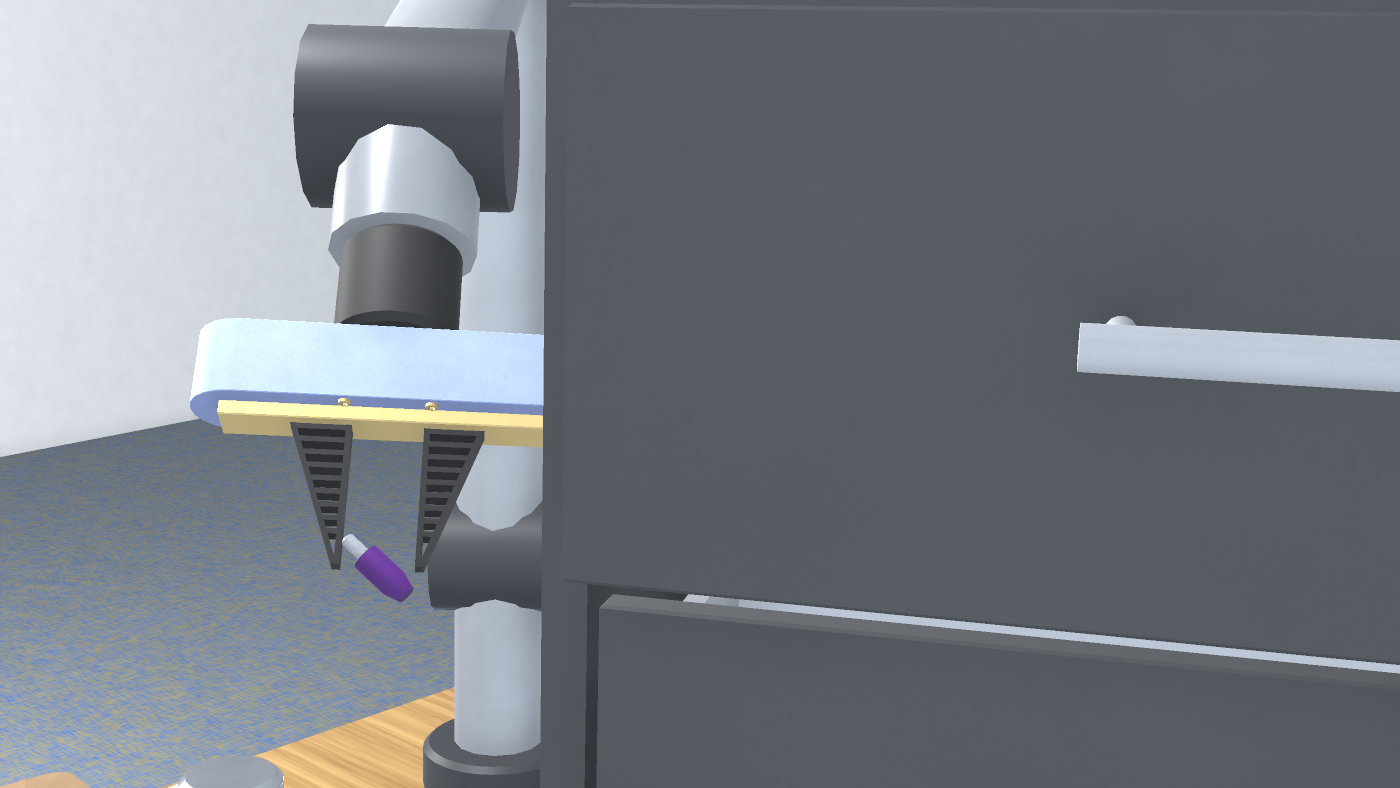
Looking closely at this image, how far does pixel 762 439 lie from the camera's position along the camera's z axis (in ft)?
1.275

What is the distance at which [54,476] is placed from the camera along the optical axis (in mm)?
4435

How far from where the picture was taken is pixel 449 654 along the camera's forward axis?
3079 mm

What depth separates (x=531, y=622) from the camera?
105.6cm

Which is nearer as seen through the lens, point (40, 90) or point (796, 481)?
point (796, 481)

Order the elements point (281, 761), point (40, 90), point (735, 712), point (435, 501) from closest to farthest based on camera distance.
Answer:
1. point (735, 712)
2. point (435, 501)
3. point (281, 761)
4. point (40, 90)

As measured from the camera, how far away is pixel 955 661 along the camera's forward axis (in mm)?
424

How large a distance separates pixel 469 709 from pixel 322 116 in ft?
1.768

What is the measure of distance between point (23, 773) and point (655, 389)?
2.441m

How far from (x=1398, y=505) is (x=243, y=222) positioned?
5.350 meters

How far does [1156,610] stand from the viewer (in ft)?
1.224

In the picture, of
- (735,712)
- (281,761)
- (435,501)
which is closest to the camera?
(735,712)

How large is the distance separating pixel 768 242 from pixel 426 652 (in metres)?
2.824

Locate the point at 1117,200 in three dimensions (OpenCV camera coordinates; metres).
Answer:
(0.099, -0.046, 0.359)

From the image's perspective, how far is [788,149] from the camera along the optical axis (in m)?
0.375

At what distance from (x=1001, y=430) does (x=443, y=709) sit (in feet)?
3.063

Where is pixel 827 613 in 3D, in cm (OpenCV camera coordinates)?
(5.0, 8.6, 59.6)

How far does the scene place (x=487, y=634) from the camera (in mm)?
1045

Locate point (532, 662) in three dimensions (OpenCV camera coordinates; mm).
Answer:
(-117, 188, 1062)

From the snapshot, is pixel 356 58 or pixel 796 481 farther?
pixel 356 58

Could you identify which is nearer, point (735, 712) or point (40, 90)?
point (735, 712)

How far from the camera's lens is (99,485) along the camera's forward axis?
434.6 centimetres

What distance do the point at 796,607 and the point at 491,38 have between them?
277mm
